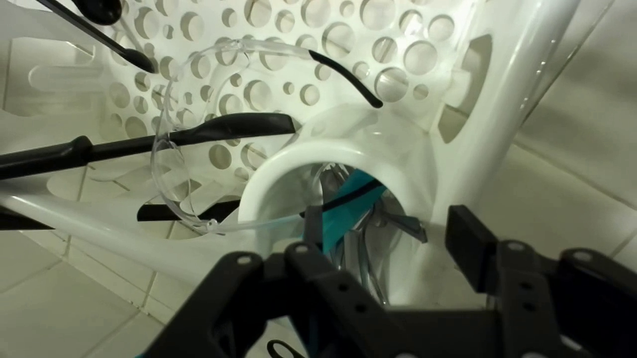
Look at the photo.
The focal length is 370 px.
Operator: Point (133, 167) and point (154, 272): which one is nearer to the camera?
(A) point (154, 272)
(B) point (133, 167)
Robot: B
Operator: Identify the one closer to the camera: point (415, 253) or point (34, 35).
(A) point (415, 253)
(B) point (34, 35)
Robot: A
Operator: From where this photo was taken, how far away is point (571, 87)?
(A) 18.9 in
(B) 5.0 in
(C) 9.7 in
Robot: C
